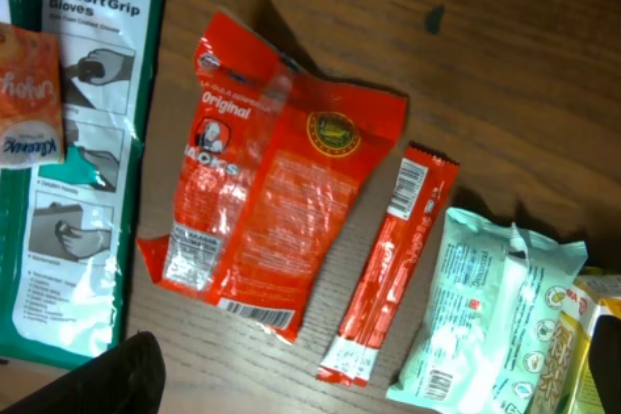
Input: Given that the red snack packet at [271, 195] won't move, must the pale green packet at [487, 318] go left or right to reach it? Format: JSON
Output: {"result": "left"}
Input: Picture-wise, is the red snack packet at [271, 195] up or down from the pale green packet at [487, 318]? Format: JSON
Output: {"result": "up"}
Input: Is the gripper's fingertip position past the red snack packet at [271, 195] after moving 20 cm forward? Format: JSON
Output: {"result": true}
Input: Would moving the gripper ahead by 20 cm leave its fingertips short of the pale green packet at [487, 318]? Format: JSON
Output: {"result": false}
